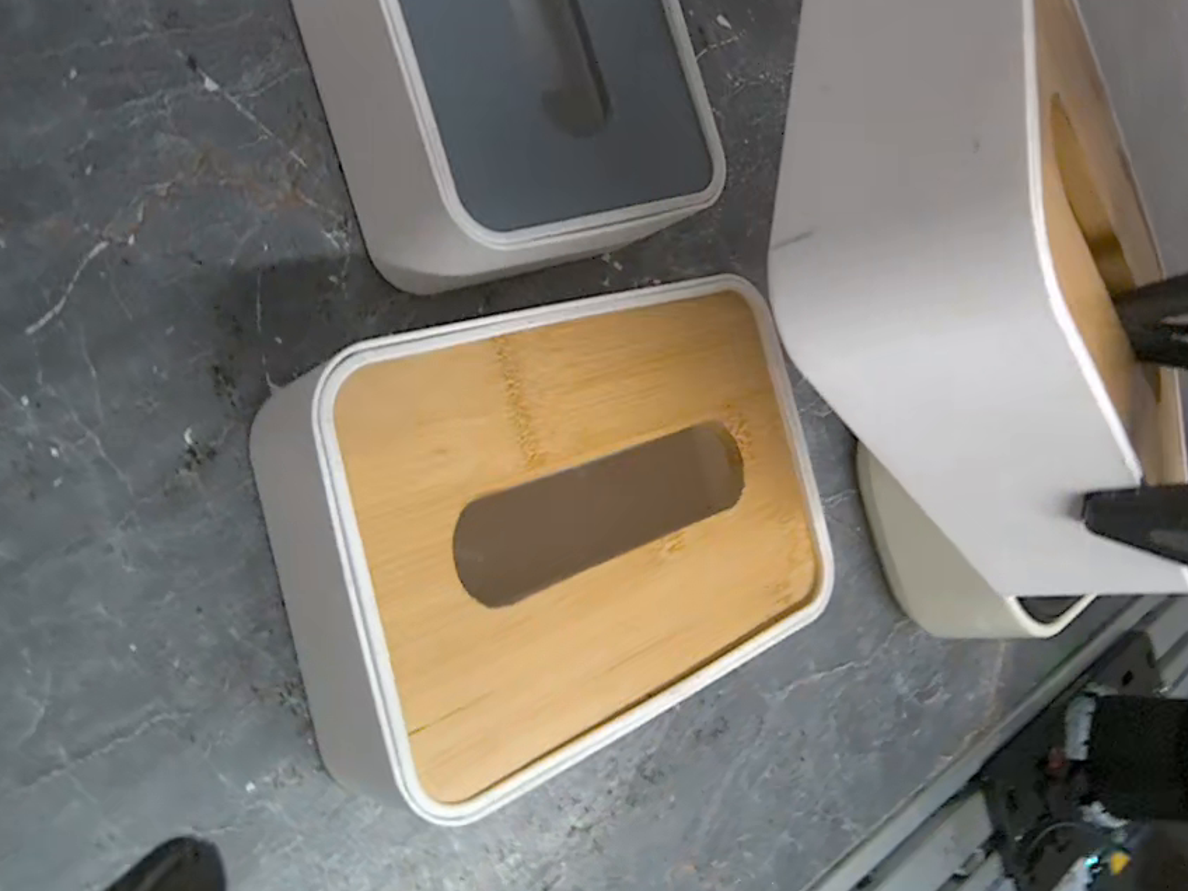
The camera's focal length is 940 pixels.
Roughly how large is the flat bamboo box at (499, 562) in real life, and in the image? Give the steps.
Actual span: about 18.4 cm
Edges: (287, 612), (815, 488)
Apparent span = sqrt((815 - 287)^2 + (612 - 488)^2) = 542 px
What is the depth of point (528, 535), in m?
0.275
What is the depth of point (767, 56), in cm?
47.6
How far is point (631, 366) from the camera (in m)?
0.311
